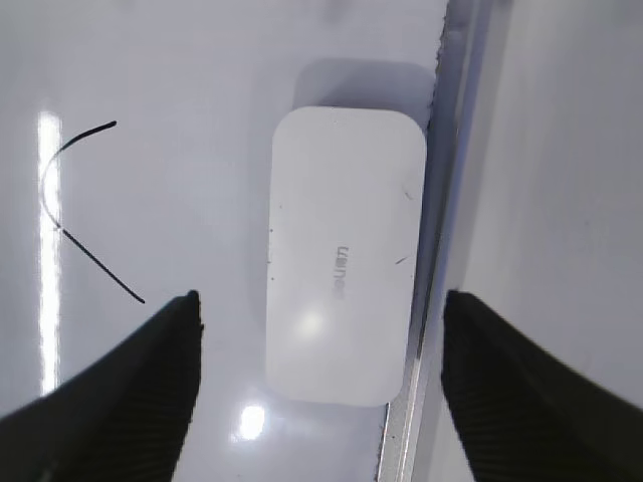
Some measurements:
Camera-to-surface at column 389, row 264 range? It's about 0.212m away.
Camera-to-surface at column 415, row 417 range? It's about 0.267m away.
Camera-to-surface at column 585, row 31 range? It's about 0.210m away.
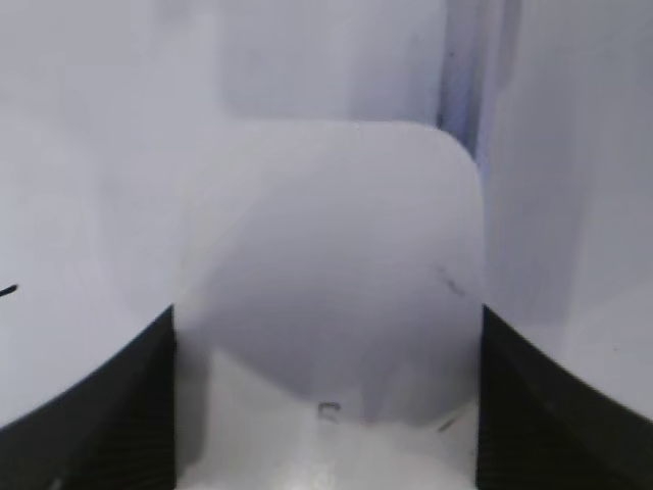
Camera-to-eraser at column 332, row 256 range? It's about 0.099m away.
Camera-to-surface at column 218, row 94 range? It's about 0.170m away.
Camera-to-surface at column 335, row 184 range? It's about 0.100m away.
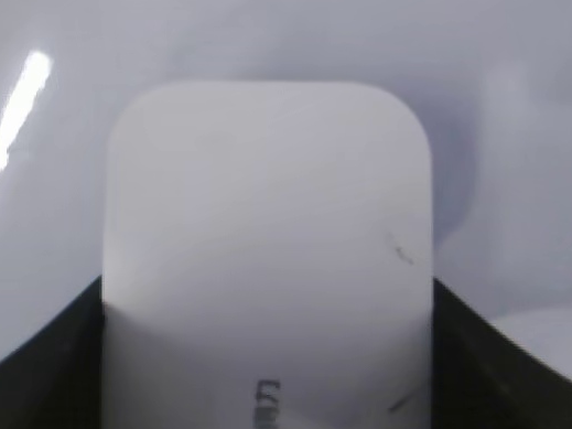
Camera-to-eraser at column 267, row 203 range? It's about 0.099m away.
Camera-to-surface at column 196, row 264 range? It's about 0.098m away.
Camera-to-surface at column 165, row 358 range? It's about 0.099m away.
